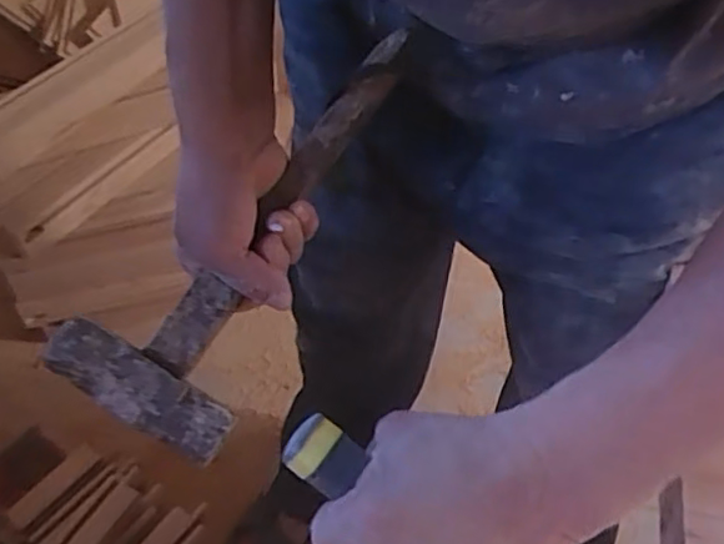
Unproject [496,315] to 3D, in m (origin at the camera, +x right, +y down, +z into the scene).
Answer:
(0.237, 0.076, 1.302)

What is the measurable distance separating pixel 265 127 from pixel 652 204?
28.0 centimetres

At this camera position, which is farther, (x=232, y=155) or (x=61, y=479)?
(x=61, y=479)

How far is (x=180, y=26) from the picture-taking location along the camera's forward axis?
1.464 feet

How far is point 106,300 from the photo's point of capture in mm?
1187

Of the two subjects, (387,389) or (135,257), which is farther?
(135,257)

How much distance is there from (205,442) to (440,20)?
0.305 meters

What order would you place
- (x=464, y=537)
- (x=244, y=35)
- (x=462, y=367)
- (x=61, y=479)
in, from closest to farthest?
1. (x=464, y=537)
2. (x=244, y=35)
3. (x=61, y=479)
4. (x=462, y=367)

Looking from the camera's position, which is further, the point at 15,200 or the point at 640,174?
the point at 15,200

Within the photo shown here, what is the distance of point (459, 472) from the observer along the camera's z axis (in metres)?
0.319

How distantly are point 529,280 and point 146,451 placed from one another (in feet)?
2.079

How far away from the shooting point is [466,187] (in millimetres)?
593

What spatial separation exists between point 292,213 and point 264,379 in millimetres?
797

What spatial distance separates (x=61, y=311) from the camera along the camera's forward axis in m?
1.162

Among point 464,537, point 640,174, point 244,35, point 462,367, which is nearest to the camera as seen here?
point 464,537

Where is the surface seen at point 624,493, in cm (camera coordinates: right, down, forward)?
(11.0, 9.3, 30.8)

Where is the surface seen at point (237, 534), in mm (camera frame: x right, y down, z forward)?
(-175, 371, 1039)

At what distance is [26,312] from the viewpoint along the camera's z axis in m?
1.142

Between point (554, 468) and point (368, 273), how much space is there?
0.412m

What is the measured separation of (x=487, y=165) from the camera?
58.6 cm

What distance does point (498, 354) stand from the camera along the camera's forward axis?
1.272m

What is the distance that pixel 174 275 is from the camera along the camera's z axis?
122.5 cm

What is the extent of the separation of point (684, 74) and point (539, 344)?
0.258m
